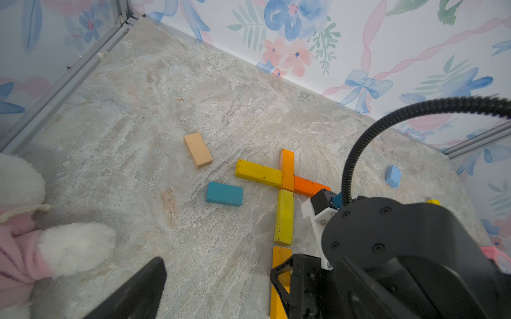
Prompt: How far the fingers are from the teal block (m)? Digits only.
Response: 0.203

Prompt: Would you say the yellow bar is left or right of the gripper?
Response: right

Prompt: What's the z-distance of the yellow bar from the camera (m)? Digits only.
Response: 0.333

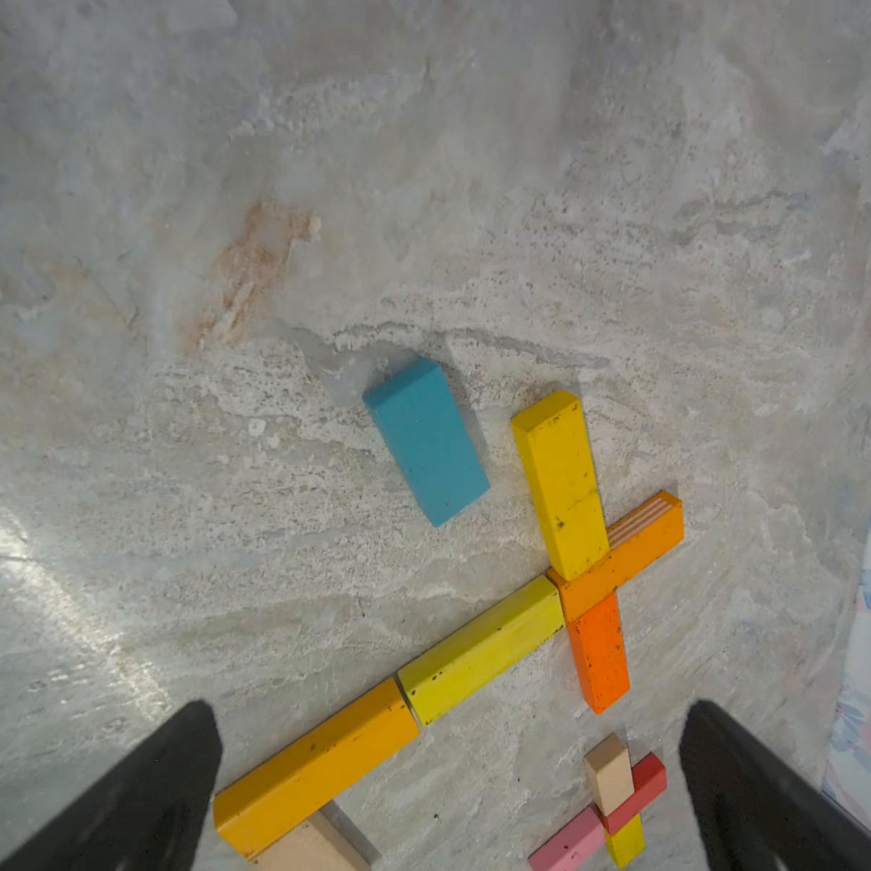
Prompt: How far the fingers are from the teal block at x=424, y=440 (m)? Digits only.
Response: 0.103

